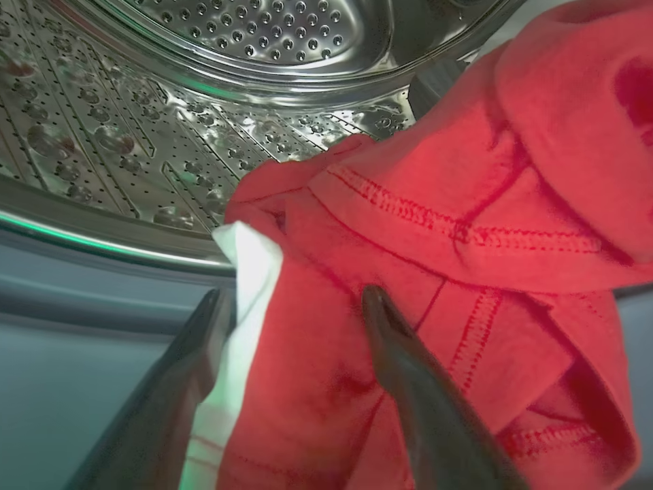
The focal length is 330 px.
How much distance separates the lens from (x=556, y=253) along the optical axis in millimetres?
89

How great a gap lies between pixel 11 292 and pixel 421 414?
102 mm

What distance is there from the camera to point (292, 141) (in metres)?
0.302

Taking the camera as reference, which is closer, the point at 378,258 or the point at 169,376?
the point at 169,376

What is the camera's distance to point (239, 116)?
0.300 metres

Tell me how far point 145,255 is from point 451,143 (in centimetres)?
10.2

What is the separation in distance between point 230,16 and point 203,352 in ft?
1.019

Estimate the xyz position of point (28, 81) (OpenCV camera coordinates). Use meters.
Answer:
(-0.182, -0.101, 0.191)

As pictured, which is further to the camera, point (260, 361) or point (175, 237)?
point (175, 237)

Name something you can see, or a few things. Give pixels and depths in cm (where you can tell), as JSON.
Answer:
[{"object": "red clothes", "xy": [483, 171], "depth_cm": 9.5}, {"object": "drum", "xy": [143, 102]}]

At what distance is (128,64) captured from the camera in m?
0.263

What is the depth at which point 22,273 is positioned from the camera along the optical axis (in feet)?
0.270

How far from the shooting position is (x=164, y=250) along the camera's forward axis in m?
0.112

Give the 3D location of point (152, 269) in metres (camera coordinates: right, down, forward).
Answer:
(-0.058, 0.008, 0.108)

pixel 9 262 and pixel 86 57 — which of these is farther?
pixel 86 57

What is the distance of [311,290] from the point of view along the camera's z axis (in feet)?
0.326

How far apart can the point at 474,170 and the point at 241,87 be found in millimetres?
274

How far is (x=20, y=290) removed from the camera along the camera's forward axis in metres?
0.080
